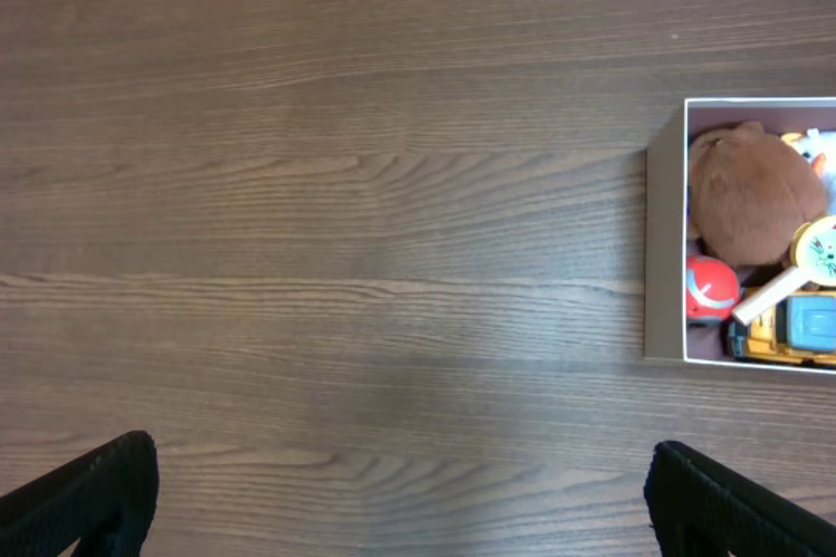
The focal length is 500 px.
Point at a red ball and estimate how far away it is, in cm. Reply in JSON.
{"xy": [711, 285], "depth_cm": 37.3}
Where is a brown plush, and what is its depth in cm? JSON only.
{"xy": [756, 187], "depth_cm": 35.7}
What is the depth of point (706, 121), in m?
0.38
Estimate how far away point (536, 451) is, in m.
0.43
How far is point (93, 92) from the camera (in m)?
0.56
